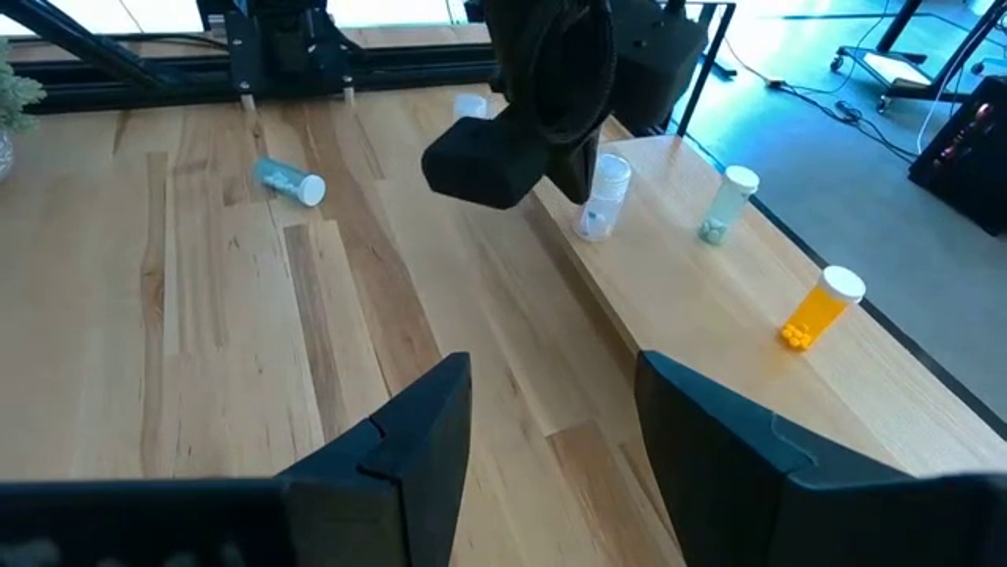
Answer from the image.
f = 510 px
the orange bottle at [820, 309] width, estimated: 2 centimetres.
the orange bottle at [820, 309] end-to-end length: 7 centimetres.
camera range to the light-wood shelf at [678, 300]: 38 centimetres.
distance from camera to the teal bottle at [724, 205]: 40 centimetres.
